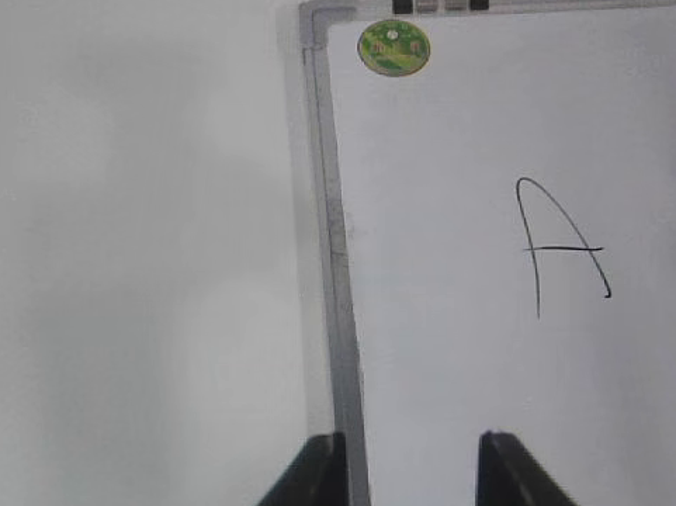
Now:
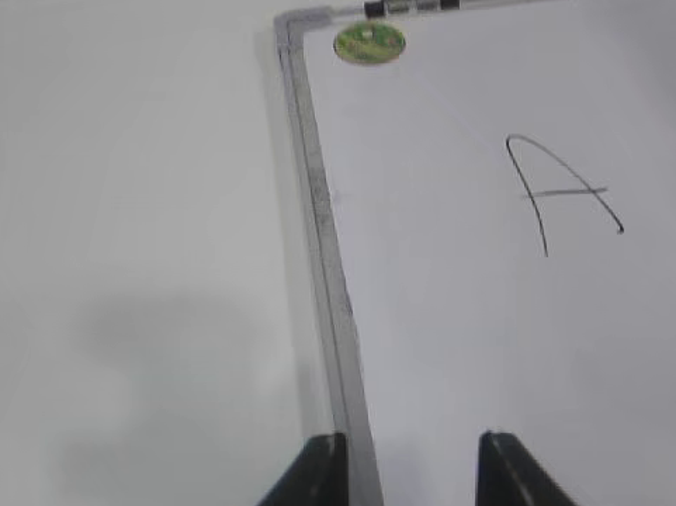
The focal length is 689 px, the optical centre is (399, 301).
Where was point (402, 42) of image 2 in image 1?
[426, 50]
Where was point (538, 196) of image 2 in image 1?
[539, 250]
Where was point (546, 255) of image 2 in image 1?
[536, 314]
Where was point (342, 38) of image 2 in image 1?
[366, 38]
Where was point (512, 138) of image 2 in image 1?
[522, 180]
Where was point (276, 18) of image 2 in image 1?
[301, 6]
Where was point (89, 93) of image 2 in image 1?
[114, 84]
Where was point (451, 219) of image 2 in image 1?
[456, 268]
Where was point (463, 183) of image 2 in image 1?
[470, 228]
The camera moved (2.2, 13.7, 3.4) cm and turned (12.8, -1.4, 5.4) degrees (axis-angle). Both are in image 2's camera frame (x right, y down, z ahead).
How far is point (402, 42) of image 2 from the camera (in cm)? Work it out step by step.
Match in image 1: (426, 50)
Lens distortion: small
Corrected for the turn = (426, 50) rotated by (-12.8, 1.4, -5.4) degrees = (426, 211)
Shift in y = 211 - 42 = 169 px
Pixels from centre = 211 - 301 = -90 px
Depth = (focal length * move down - pixels from centre * move ahead) / shift = (689 * 13.7 - (-90) * 3.4) / 169 = (9439.3 - (-306)) / 169 = 9745.3 / 169 = 57.7 cm
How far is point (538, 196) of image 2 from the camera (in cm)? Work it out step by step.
Match in image 1: (539, 250)
Lens distortion: small
Corrected for the turn = (539, 250) rotated by (-12.8, 1.4, -5.4) degrees = (559, 391)
Shift in y = 391 - 196 = 195 px
Pixels from centre = 391 - 301 = 90 px
Depth = (focal length * move down - pixels from centre * move ahead) / shift = (689 * 13.7 - 90 * 3.4) / 195 = (9439.3 - 306) / 195 = 9133.3 / 195 = 46.8 cm
